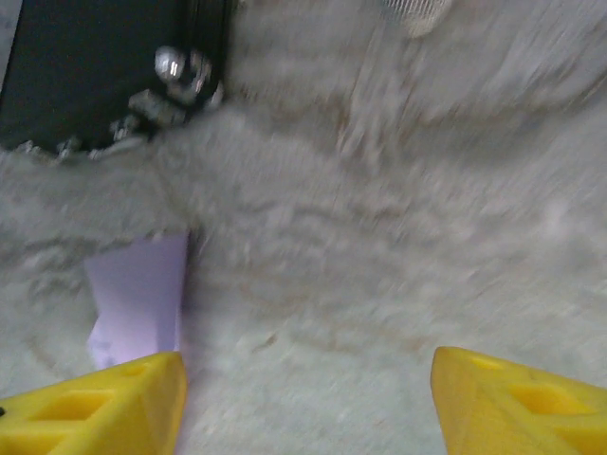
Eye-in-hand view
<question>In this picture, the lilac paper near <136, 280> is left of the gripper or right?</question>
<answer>left</answer>
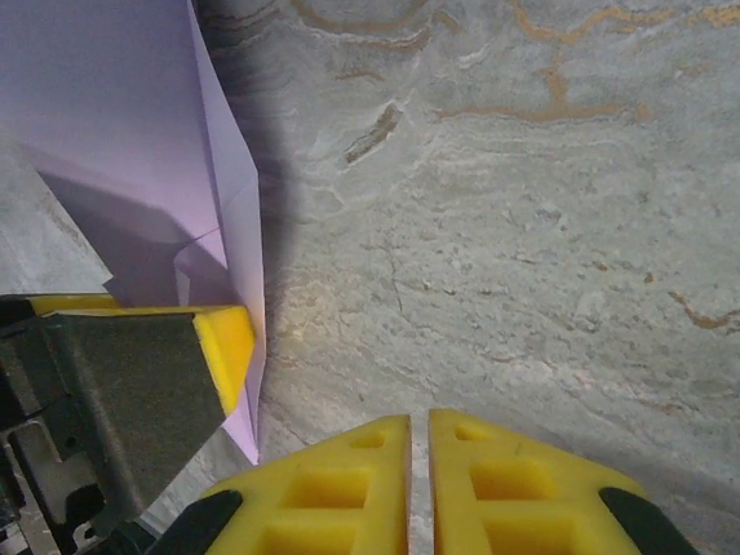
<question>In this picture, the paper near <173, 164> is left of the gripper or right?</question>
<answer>left</answer>
